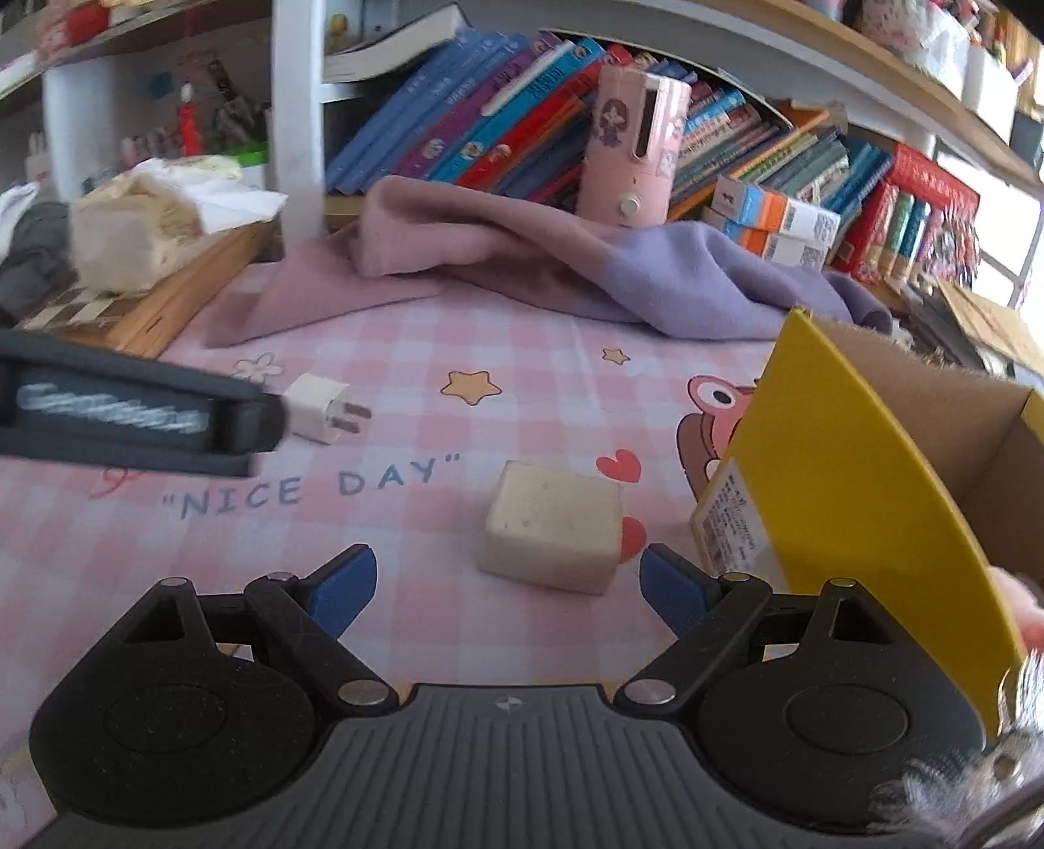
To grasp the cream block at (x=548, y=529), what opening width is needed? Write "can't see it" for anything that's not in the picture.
5 centimeters, roughly.
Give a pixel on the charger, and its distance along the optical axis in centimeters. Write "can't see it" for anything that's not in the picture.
(x=316, y=407), 23 centimeters
